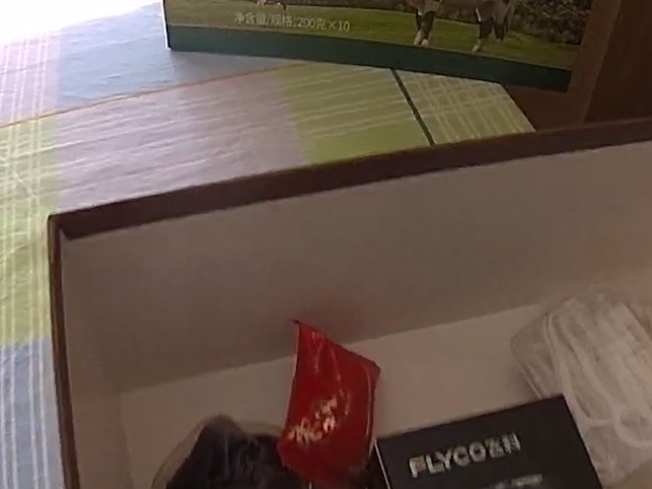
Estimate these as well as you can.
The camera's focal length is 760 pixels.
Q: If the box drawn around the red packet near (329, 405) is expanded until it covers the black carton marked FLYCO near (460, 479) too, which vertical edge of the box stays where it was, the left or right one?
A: Left.
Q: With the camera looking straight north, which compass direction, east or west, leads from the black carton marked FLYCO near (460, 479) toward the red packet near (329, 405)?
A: West.
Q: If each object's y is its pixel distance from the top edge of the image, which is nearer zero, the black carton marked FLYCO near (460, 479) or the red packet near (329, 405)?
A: The red packet.
